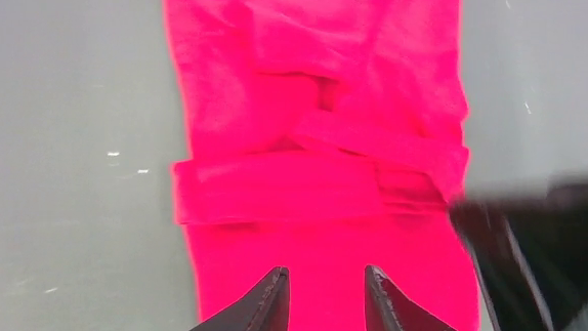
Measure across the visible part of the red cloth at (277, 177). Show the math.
Actual size ≈ 18.5 cm
Edge pixels: (175, 183), (464, 167)
Size in the image = sqrt((464 - 175)^2 + (183 - 167)^2) = 289 px
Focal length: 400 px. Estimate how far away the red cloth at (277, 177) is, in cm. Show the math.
Depth = focal length * actual size / size in the image = 400 * 18.5 / 289 = 25.6 cm
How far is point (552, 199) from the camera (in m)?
0.124
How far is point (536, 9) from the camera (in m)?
0.324
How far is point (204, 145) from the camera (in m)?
0.259
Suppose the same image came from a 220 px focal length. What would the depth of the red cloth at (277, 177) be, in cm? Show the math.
Depth = focal length * actual size / size in the image = 220 * 18.5 / 289 = 14.1 cm
